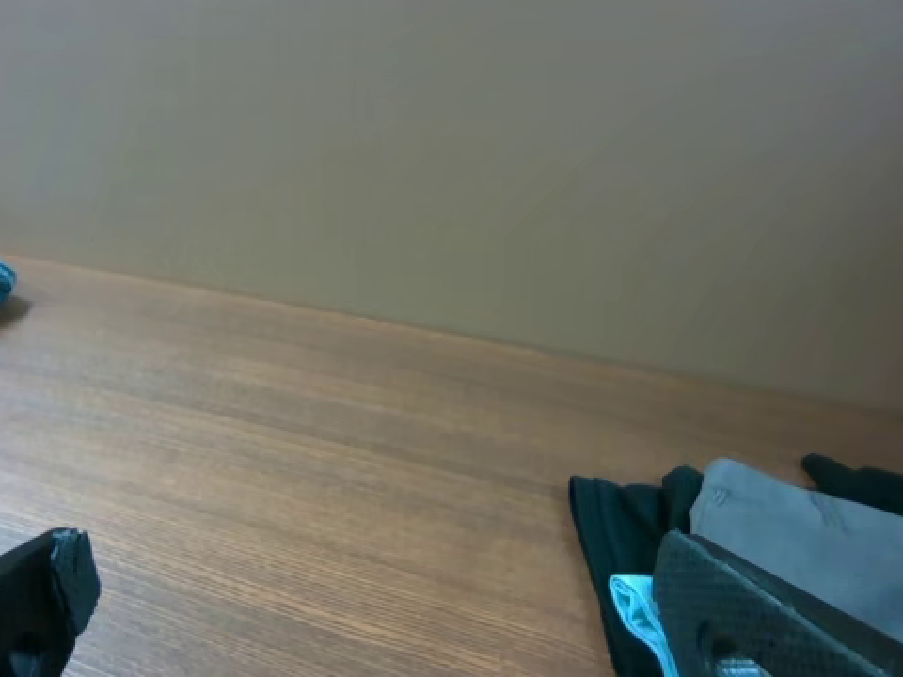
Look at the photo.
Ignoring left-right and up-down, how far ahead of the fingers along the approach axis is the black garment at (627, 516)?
About 22.3 cm, forward only.
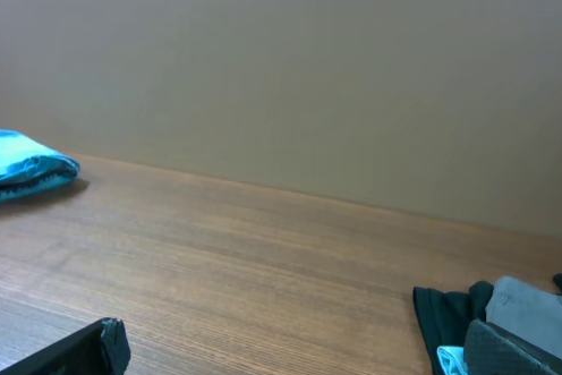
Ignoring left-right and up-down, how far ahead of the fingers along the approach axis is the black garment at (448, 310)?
About 22.3 cm, forward only.
